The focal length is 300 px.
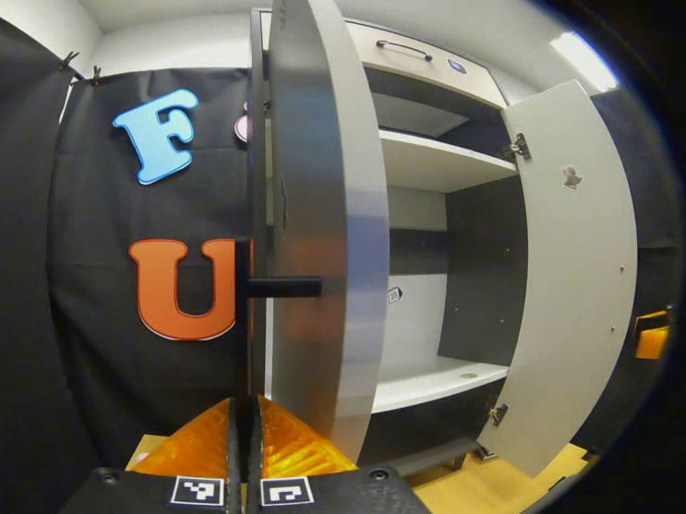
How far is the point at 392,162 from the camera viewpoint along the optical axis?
0.499m

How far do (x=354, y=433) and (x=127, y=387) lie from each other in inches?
32.77

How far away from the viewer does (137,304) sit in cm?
62.3

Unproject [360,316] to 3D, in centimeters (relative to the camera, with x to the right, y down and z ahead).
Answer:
(0.7, 2.3, 10.0)

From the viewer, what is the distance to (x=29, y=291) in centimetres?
40.2

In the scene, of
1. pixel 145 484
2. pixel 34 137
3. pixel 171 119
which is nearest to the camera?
pixel 145 484

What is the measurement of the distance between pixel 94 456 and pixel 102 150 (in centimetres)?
111.1

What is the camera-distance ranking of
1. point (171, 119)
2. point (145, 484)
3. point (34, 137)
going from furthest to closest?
point (171, 119) > point (34, 137) > point (145, 484)

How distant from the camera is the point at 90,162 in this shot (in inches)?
22.15

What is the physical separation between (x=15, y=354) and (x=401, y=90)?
41.67 inches

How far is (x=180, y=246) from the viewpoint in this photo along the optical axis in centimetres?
68.8

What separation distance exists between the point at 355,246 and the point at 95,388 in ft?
2.970

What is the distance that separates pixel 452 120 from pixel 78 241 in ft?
3.294

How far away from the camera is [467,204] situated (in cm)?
65.4

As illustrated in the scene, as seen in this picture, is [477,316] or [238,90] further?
[238,90]

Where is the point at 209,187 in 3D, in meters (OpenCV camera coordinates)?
(-0.355, -0.223, 0.730)

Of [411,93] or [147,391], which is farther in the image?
[147,391]

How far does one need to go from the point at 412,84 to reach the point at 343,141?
0.479 metres

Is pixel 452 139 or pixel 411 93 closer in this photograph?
pixel 411 93

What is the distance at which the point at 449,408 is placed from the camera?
60.5 centimetres

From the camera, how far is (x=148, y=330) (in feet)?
2.075

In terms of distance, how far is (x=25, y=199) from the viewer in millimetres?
392

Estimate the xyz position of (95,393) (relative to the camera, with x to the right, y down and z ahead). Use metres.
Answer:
(-0.663, 0.452, 0.528)
